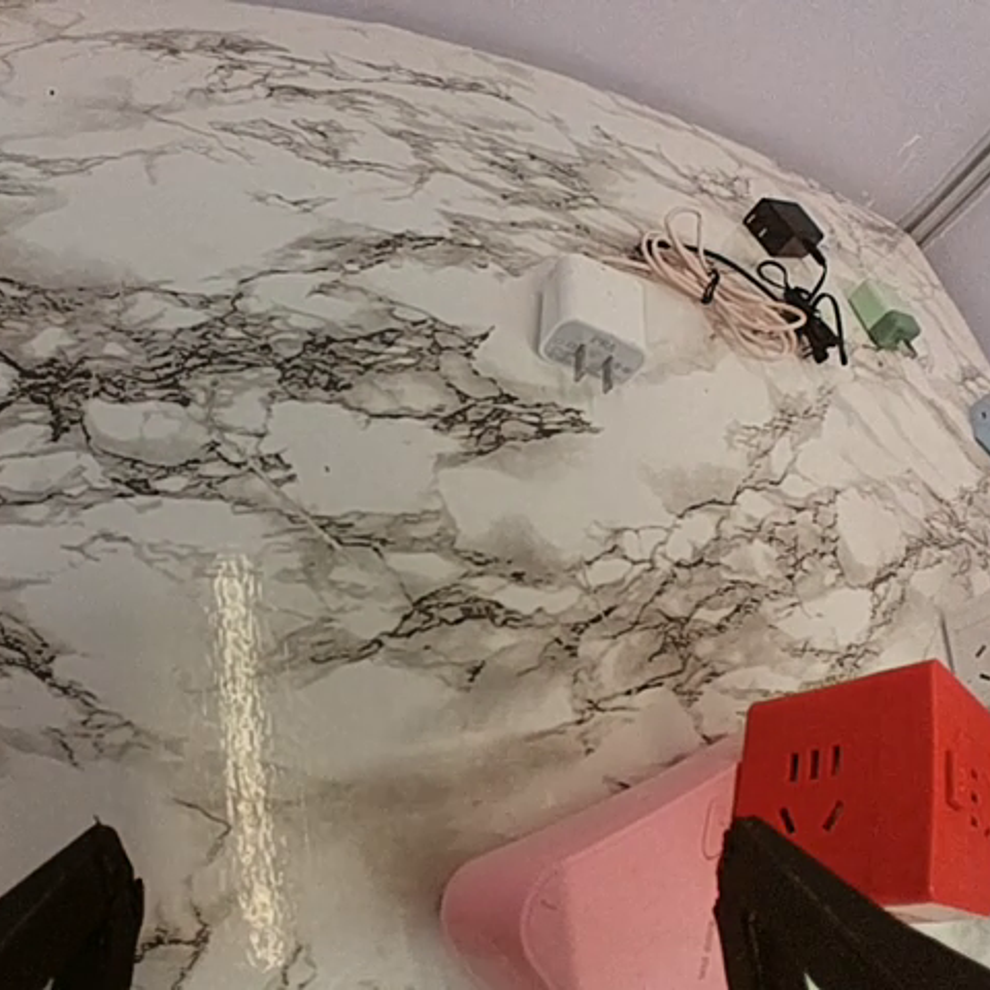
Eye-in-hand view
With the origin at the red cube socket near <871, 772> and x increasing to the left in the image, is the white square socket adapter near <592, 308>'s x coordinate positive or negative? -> positive
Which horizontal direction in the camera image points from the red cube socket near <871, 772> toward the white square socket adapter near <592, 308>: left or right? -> left
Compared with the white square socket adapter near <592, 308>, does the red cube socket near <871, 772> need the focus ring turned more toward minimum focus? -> yes
